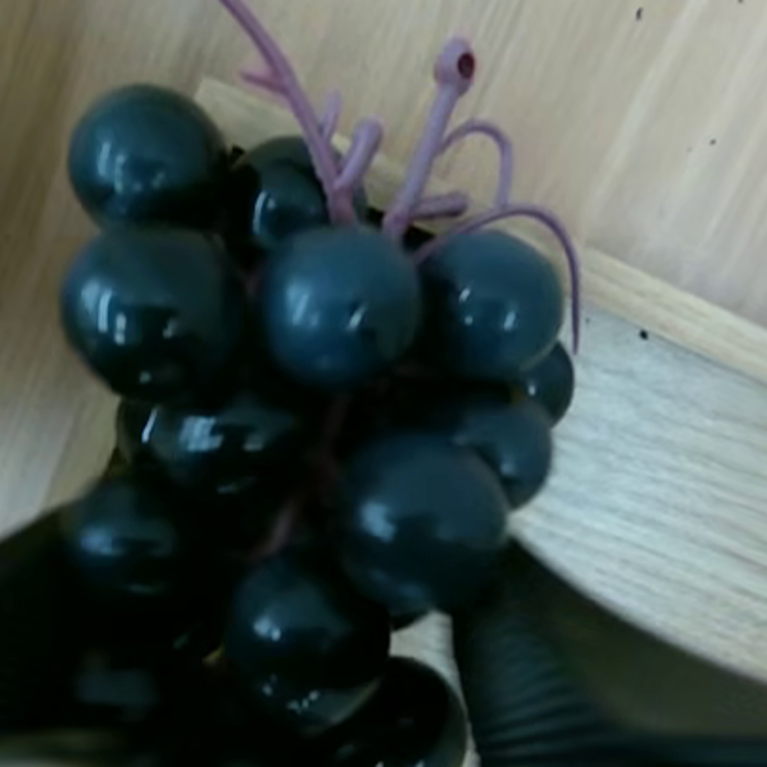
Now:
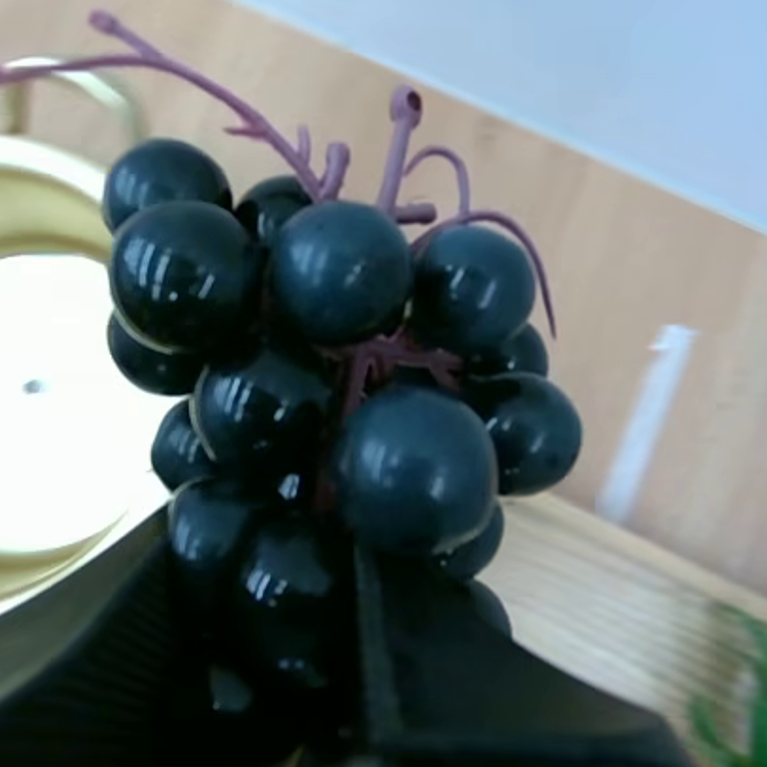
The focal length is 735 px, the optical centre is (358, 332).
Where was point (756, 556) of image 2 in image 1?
out of view
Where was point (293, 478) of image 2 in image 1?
moved
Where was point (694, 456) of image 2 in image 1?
out of view
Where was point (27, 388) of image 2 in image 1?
out of view
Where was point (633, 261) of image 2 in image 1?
out of view
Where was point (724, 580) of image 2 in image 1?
out of view
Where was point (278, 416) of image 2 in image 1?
moved
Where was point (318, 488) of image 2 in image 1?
on the gripper
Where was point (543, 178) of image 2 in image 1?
out of view
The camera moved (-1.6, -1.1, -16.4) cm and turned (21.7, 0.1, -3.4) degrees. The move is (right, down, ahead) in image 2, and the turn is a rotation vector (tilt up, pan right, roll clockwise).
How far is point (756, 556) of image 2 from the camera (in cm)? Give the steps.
Match in image 1: out of view, so can't triangulate
Depth by eye: about 28.6 cm
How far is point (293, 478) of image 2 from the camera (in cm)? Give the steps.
Match in image 1: it moved, so can't triangulate
Depth by eye: about 10.7 cm
